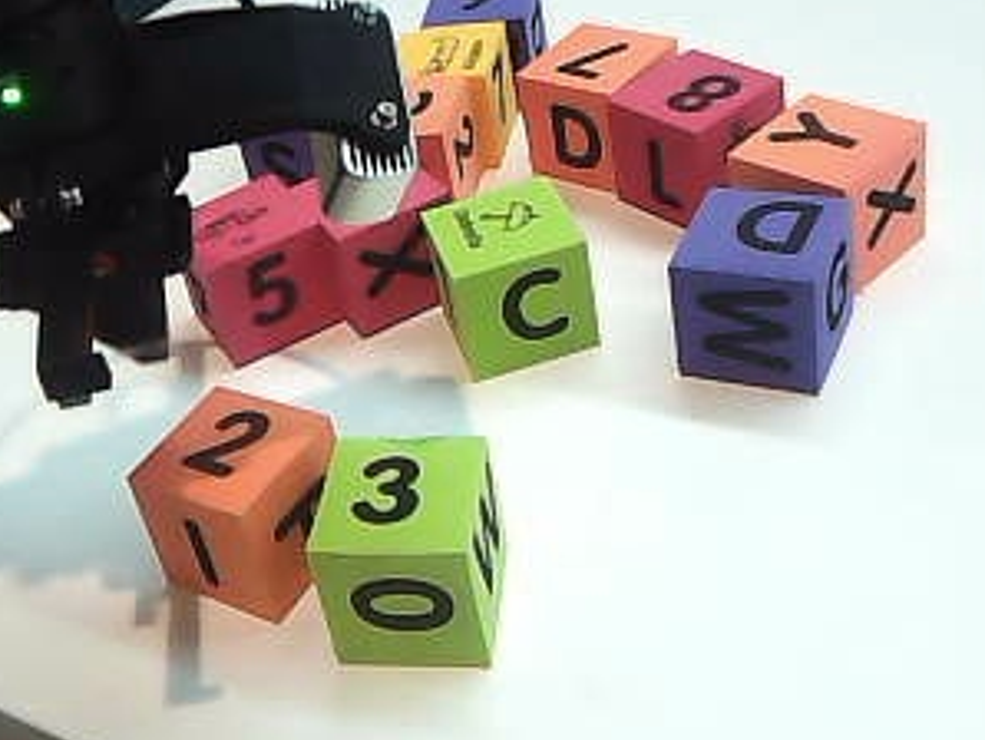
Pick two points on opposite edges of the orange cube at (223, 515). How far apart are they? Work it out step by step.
Real span ≈ 7.0 cm
Edges: (203, 595), (254, 393)
Span in the image = √((254 − 203)² + (595 − 393)²) = 208 px
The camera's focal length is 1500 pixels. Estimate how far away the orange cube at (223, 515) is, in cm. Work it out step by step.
Distance from the camera = focal length × real span ÷ span in the image = 1500 × 7.0 ÷ 208 = 50.5 cm
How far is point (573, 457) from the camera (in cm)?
52.6
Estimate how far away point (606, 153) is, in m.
0.638
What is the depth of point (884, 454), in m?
0.494
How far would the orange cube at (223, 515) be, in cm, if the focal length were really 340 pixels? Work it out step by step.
Distance from the camera = focal length × real span ÷ span in the image = 340 × 7.0 ÷ 208 = 11.4 cm
